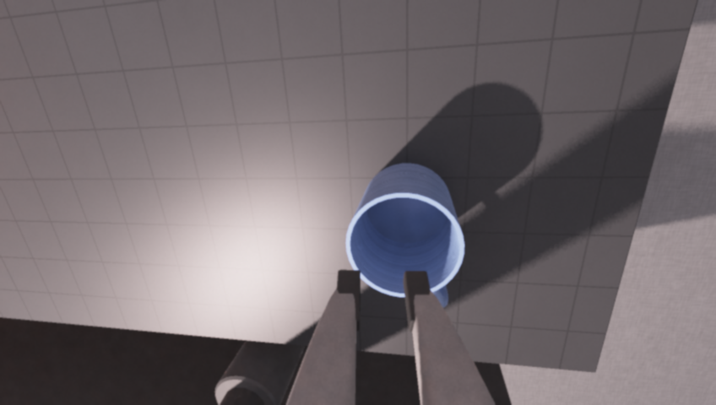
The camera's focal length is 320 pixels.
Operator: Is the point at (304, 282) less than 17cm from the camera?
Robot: no
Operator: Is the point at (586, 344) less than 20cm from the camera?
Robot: no
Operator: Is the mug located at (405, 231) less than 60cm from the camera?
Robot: yes
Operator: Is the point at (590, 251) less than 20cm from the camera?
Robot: no
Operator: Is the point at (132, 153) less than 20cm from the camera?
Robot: no
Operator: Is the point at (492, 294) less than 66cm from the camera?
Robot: yes
